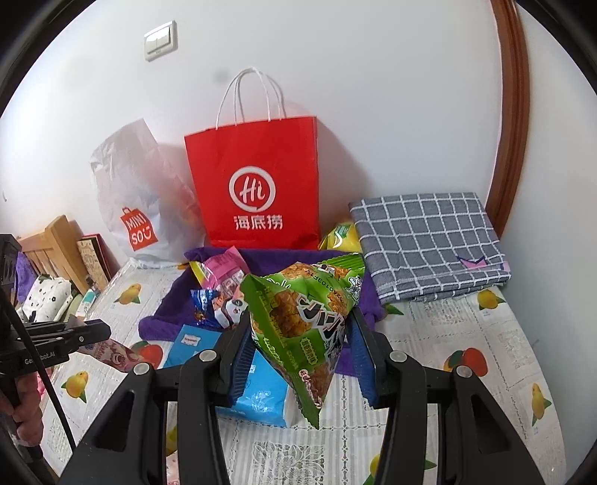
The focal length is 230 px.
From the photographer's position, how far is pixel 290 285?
10.2 centimetres

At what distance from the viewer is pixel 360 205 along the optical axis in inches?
18.08

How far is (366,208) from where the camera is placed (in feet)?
1.48

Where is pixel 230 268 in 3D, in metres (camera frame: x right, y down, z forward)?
(-0.118, 0.023, 0.359)

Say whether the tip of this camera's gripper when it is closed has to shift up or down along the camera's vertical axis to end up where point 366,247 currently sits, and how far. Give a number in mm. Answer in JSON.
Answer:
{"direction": "up", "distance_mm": 47}

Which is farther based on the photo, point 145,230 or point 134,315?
point 145,230

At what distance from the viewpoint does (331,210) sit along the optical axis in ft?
1.67

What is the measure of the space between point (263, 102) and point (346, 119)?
0.17m

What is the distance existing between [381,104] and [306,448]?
56.3cm

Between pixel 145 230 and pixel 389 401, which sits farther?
pixel 145 230

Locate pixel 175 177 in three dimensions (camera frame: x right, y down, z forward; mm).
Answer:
(-267, -159, 409)

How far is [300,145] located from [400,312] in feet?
1.01

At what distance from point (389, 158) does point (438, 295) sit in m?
0.29

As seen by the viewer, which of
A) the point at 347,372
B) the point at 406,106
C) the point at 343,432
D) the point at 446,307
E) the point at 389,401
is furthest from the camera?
the point at 406,106

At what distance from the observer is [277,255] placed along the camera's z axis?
436mm

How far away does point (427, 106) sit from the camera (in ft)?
1.16

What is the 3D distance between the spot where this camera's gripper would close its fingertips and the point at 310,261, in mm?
301

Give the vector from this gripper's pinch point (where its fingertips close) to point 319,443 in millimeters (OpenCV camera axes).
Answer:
(17, 172, 60)

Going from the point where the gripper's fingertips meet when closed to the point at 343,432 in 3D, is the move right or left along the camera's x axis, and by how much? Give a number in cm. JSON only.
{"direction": "right", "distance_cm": 4.3}

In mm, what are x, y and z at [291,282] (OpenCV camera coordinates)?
(-5, 13, 104)

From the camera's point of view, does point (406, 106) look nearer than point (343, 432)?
No

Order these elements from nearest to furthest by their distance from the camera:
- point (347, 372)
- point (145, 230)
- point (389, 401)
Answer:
point (389, 401)
point (347, 372)
point (145, 230)

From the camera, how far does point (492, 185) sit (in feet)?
1.39

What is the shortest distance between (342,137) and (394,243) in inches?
9.24

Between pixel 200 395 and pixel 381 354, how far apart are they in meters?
0.06

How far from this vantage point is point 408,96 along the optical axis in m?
0.35

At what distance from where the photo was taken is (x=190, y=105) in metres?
0.38
